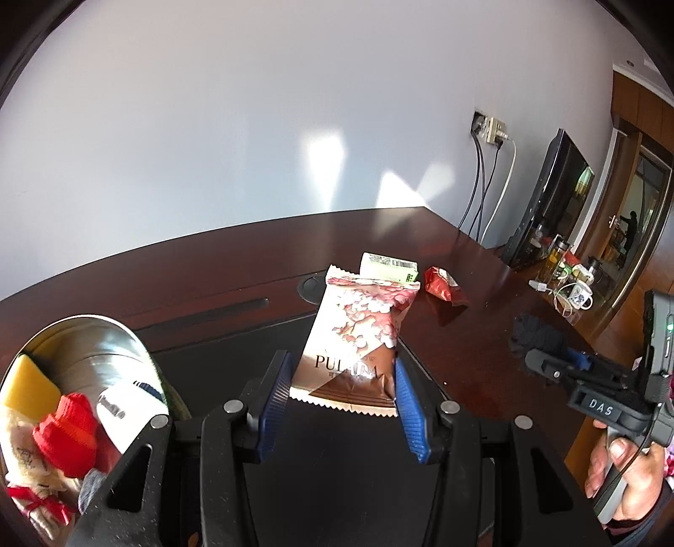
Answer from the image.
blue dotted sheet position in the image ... no blue dotted sheet in view
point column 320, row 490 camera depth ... 16.0 cm
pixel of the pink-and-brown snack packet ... column 358, row 337
